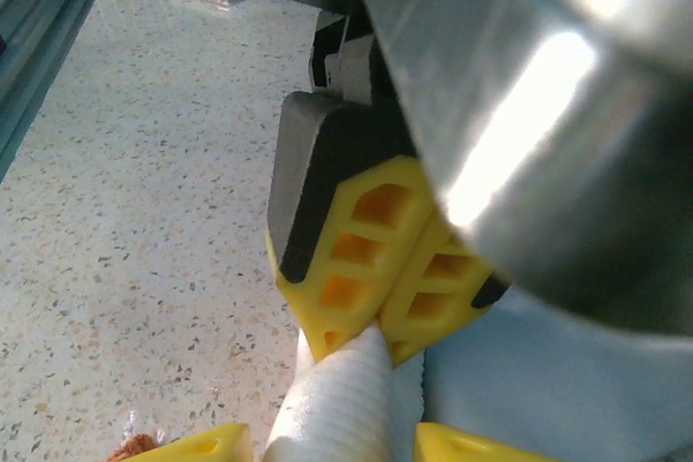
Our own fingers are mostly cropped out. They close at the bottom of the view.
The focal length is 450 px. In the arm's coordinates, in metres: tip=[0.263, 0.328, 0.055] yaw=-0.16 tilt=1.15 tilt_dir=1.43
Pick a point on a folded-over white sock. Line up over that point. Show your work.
Folded-over white sock: pixel (340, 441)
Where the gripper would land: (332, 444)
Error right in the image ~ 0.001 m
Error up in the image ~ -0.002 m
Image right, in the arm's axes = (cos(yaw), sin(yaw)) = (cos(-0.16), sin(-0.16)) = (0.987, -0.159)
Image up, in the arm's axes = (-sin(yaw), cos(yaw)) = (0.159, 0.987)
Move = error right * image right + error up * image up = 0.001 * (0.987, -0.159) + (-0.002) * (0.159, 0.987) = (0.001, -0.002) m
Target = tip + move = (0.263, 0.328) + (0.001, -0.002) = (0.264, 0.326) m
Length of the move = sqrt(0.001**2 + (-0.002)**2) = 0.002 m
Already lined up (within 0.02 m)? 0.002 < 0.02, so yes
